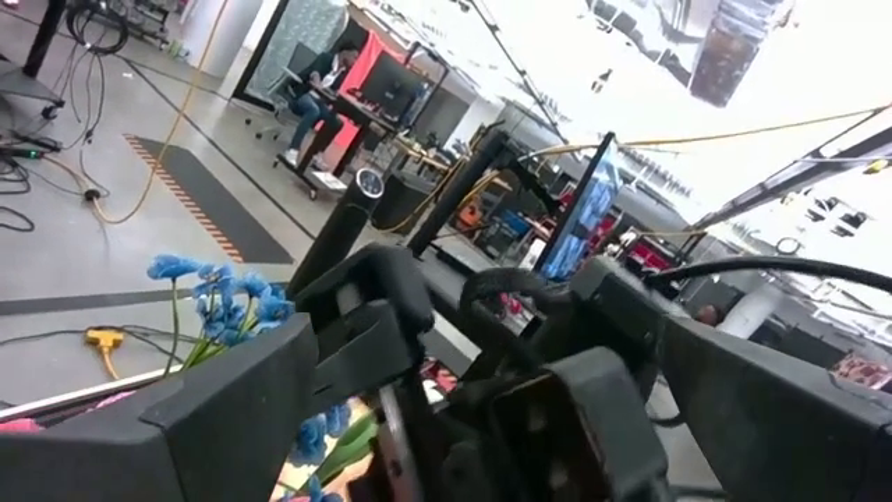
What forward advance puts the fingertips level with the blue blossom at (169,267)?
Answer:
Something like 21.3 centimetres.
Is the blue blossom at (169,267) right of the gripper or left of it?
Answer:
I'm going with left.
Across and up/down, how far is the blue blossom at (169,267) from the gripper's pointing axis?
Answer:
The gripper should go 22.0 centimetres to the left and 6.7 centimetres down.
